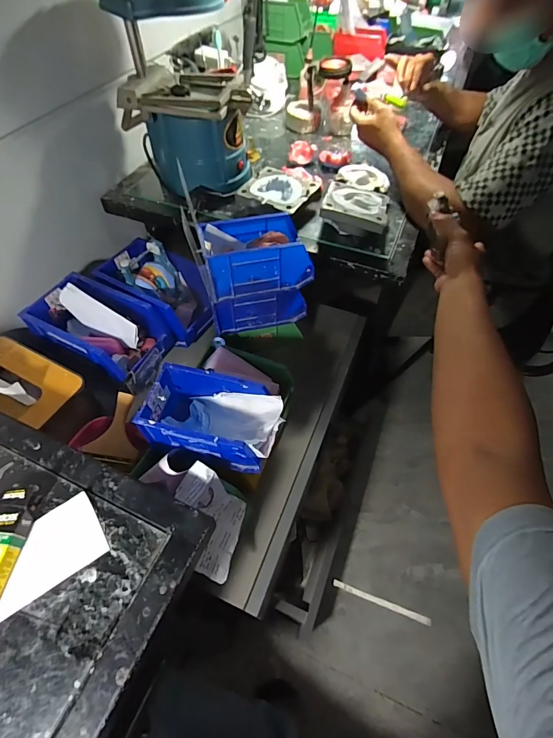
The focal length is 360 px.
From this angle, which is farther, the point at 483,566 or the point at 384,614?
the point at 384,614

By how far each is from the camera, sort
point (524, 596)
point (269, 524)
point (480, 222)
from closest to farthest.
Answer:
point (524, 596) < point (269, 524) < point (480, 222)

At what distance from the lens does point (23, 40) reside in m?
0.571

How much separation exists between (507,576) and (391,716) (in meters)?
0.882

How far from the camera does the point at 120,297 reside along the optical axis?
2.220 ft

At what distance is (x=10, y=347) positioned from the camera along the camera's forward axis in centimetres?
61.9

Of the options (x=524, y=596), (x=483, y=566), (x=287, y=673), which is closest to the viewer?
(x=524, y=596)

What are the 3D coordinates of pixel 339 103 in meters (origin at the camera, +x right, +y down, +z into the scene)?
(0.149, -0.631, 0.862)

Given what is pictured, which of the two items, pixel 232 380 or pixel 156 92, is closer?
pixel 232 380

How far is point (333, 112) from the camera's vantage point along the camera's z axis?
880 millimetres

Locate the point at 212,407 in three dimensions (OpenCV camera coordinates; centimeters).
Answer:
(-9.8, 5.9, 55.4)

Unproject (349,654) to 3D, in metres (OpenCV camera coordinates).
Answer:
(0.184, 0.723, 0.916)

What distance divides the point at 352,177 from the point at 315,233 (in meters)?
0.160

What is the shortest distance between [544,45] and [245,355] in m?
0.731

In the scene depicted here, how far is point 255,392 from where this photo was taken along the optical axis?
0.503 meters

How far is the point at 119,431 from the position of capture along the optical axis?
0.600 metres

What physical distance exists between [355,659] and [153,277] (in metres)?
1.033

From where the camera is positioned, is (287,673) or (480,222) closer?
(480,222)

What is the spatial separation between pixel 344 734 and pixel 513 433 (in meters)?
0.778

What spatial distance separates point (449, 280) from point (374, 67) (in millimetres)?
954

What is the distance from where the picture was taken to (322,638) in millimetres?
929

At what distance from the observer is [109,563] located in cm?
37.6

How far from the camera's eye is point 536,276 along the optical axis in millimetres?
867
